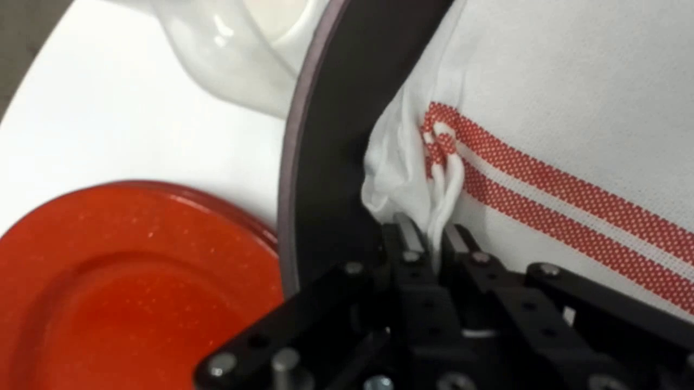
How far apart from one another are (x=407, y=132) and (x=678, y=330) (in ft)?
0.341

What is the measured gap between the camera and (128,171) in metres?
0.242

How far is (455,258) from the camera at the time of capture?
0.447 ft

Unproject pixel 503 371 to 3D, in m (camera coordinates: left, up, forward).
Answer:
(-0.034, -0.038, 0.086)

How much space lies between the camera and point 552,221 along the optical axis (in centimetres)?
16.5

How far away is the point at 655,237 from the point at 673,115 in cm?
4.7

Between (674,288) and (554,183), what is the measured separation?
58mm

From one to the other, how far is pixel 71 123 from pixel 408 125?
0.221 metres

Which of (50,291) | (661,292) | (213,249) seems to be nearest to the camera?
(661,292)

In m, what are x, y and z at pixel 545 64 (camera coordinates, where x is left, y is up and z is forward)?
(-0.080, 0.053, 0.160)

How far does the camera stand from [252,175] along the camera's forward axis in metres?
0.218

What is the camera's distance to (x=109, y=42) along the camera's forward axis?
9.54 inches

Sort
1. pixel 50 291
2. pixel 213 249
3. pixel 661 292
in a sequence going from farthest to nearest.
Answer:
pixel 50 291, pixel 213 249, pixel 661 292

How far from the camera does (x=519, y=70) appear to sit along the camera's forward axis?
16.2 cm

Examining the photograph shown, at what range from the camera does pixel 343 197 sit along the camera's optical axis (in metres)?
0.173

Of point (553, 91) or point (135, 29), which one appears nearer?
point (553, 91)

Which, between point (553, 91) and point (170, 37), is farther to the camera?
point (170, 37)

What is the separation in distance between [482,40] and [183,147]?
0.168 metres

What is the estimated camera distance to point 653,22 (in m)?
0.149

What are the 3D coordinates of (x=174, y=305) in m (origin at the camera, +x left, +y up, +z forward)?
(0.096, -0.061, 0.222)

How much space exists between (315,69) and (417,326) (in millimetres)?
100

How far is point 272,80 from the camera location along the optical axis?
20.6 centimetres
